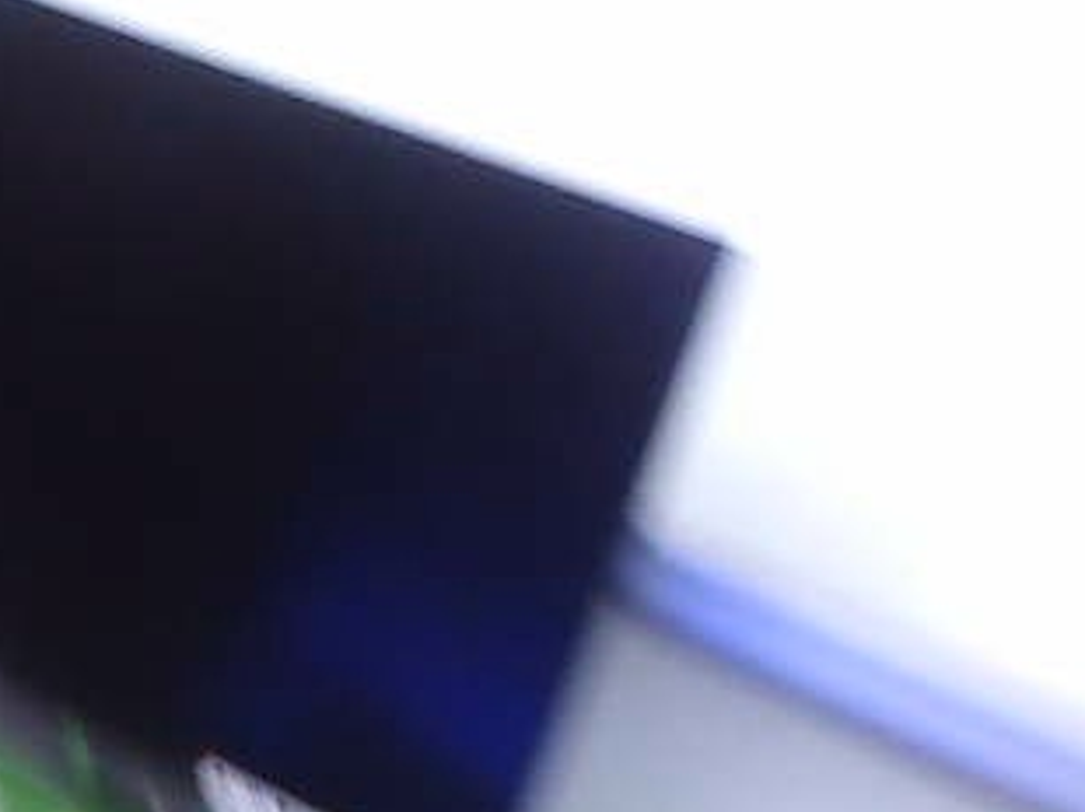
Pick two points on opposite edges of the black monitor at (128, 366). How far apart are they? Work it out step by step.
Real span ≈ 29.8 cm
Edge pixels: (12, 685), (235, 74)
Span in pixels = √((235 - 12)² + (685 - 74)²) = 650 px
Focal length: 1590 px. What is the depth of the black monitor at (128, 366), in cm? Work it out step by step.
Distance = focal length × real span / span in pixels = 1590 × 29.8 / 650 = 72.9 cm
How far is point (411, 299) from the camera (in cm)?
65.0
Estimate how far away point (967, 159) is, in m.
0.67
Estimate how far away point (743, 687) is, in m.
0.72
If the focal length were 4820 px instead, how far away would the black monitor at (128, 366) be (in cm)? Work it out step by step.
Distance = focal length × real span / span in pixels = 4820 × 29.8 / 650 = 221.0 cm
